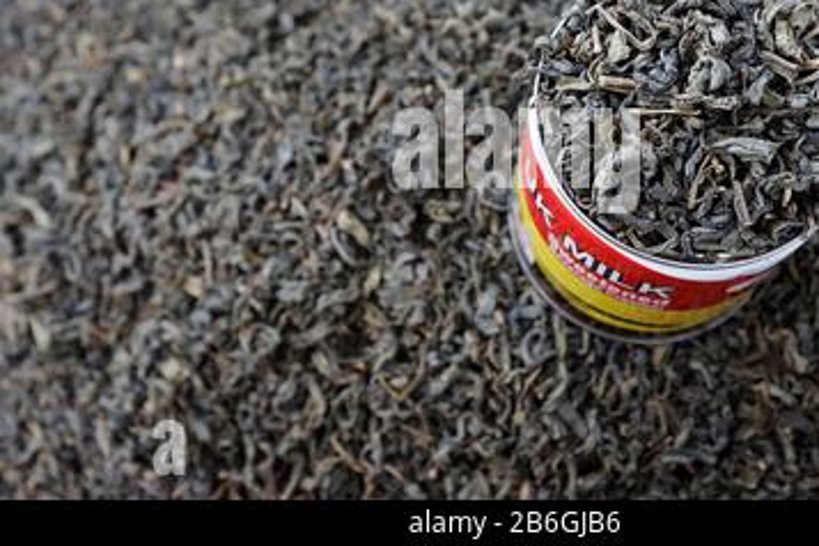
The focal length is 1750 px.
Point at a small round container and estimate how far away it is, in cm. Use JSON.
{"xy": [615, 264], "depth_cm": 42.3}
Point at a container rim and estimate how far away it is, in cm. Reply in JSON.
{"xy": [648, 258], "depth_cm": 41.5}
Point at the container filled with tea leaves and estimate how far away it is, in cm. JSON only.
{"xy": [682, 143], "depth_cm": 41.6}
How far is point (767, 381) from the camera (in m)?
0.479
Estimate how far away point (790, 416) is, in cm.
47.9
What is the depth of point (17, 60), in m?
0.555
